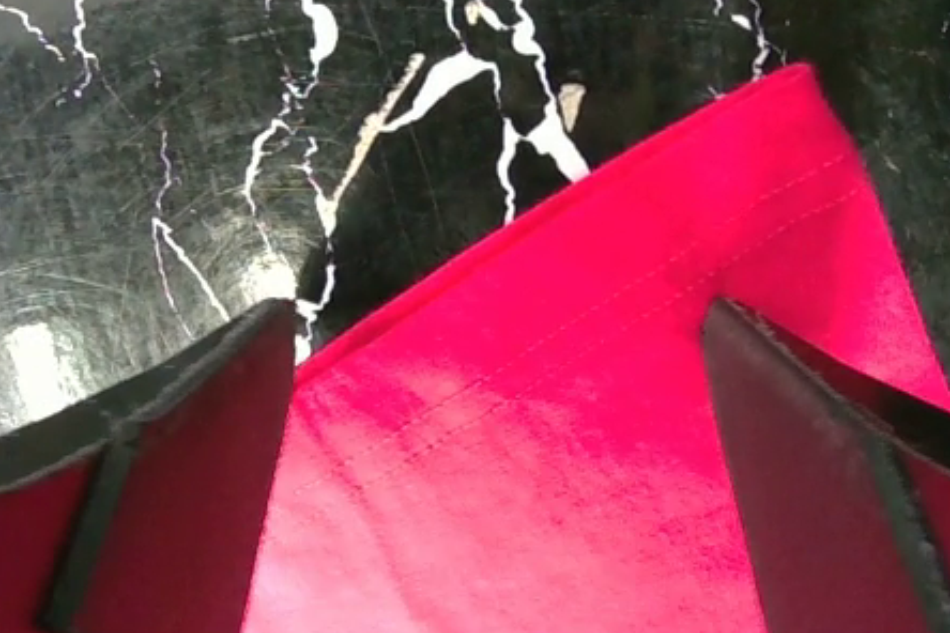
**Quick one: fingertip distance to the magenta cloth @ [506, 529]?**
approx 0.045 m

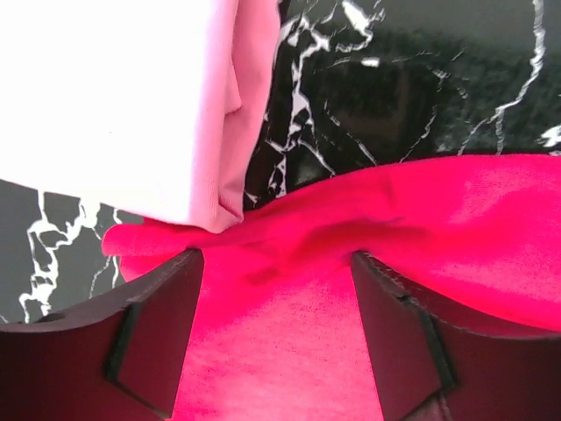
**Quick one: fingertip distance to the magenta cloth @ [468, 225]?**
approx 0.077 m

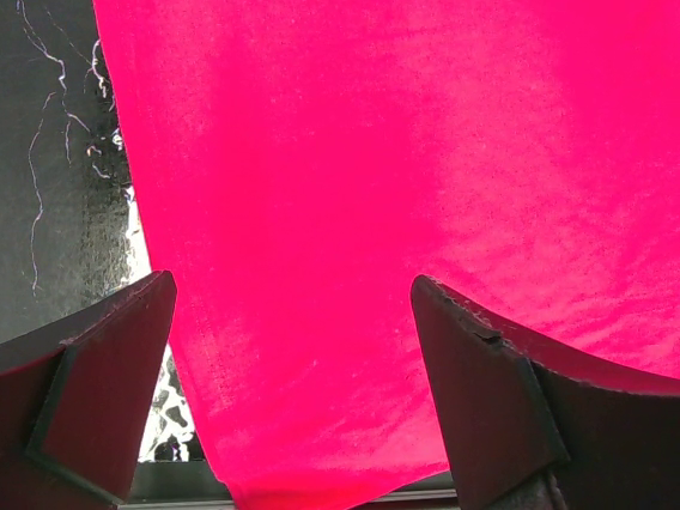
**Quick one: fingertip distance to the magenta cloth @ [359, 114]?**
approx 0.204 m

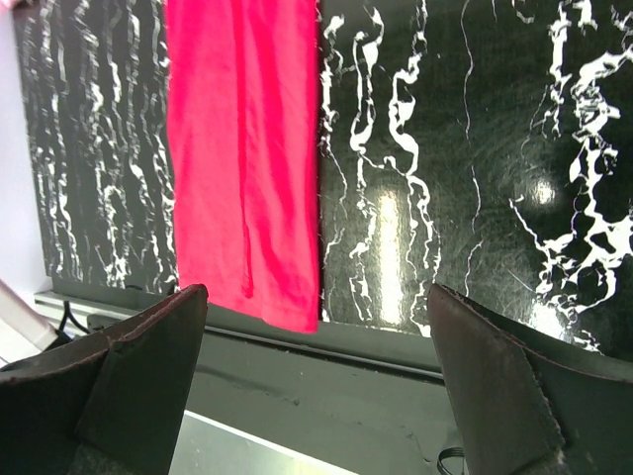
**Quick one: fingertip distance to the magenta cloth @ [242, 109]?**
approx 0.326 m

